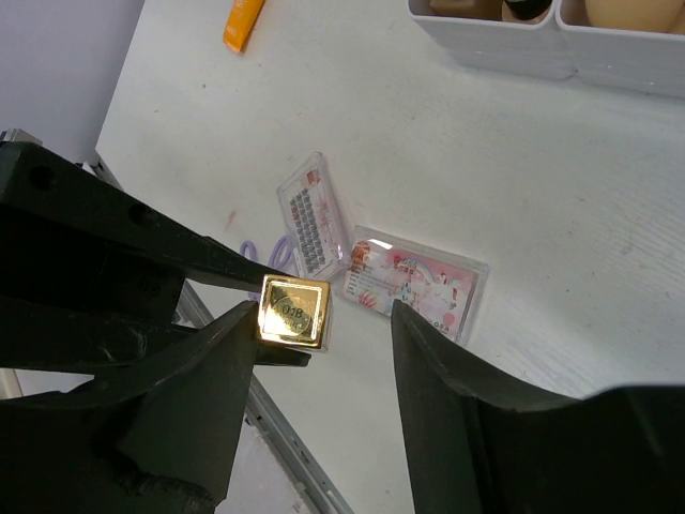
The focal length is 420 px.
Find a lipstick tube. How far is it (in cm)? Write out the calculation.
Position in the image: (291, 311)
Endpoints: (258, 308), (327, 317)
Apparent span = √((327 - 258)² + (317 - 308)²) = 70 px
Actual span ≈ 2.3 cm
Distance = focal length × actual span / apparent span = 420 × 2.3 / 70 = 13.8 cm
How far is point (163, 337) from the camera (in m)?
0.156
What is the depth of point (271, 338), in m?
0.138
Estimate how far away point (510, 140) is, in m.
0.289
